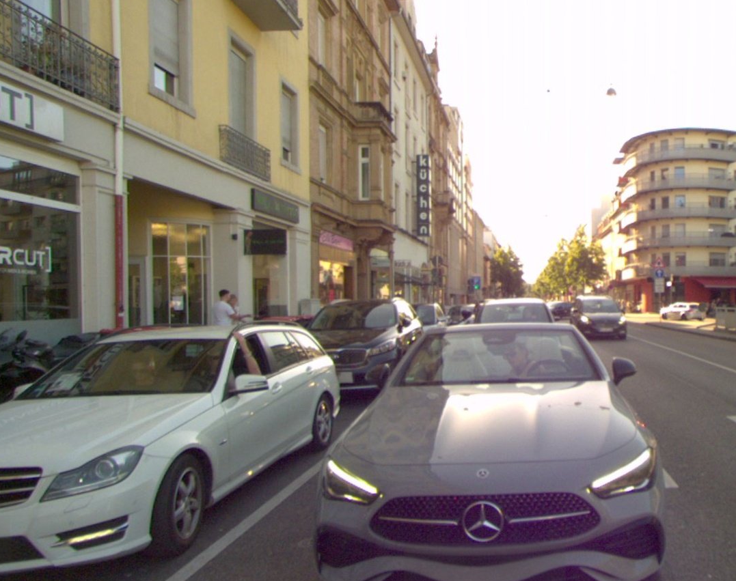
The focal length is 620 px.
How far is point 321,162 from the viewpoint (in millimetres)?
21991

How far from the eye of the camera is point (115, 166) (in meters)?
11.5

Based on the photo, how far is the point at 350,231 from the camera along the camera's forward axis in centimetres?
2427

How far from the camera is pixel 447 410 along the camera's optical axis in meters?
4.08

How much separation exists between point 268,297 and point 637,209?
52.8 m

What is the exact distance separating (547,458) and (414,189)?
114 feet

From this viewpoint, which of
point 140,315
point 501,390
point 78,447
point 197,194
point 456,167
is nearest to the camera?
point 78,447

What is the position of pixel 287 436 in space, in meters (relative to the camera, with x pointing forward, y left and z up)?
(6.19, 0.67, -1.37)

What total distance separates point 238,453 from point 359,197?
20.3 metres

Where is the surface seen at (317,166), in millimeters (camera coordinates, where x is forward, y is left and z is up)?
(21042, 1326, 3936)

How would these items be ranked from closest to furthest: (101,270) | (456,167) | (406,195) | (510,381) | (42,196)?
(510,381), (101,270), (42,196), (406,195), (456,167)

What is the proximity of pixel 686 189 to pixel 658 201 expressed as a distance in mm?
2942

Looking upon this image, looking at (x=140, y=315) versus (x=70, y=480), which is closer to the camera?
(x=70, y=480)

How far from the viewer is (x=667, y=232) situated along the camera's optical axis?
56539mm

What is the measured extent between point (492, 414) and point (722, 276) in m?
61.0

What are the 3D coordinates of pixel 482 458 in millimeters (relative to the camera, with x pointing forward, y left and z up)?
(3126, -600, -863)

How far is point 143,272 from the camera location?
15.1 m

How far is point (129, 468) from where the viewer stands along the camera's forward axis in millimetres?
4170

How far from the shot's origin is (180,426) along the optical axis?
188 inches

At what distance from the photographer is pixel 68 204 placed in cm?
1110

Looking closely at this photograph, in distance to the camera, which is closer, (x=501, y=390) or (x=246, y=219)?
(x=501, y=390)

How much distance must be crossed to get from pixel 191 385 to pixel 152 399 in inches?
40.1
